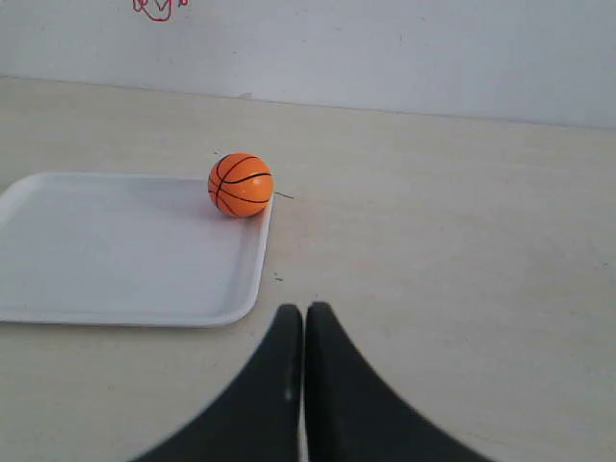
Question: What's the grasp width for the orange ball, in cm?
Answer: 5.9 cm

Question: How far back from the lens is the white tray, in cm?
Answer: 40.0 cm

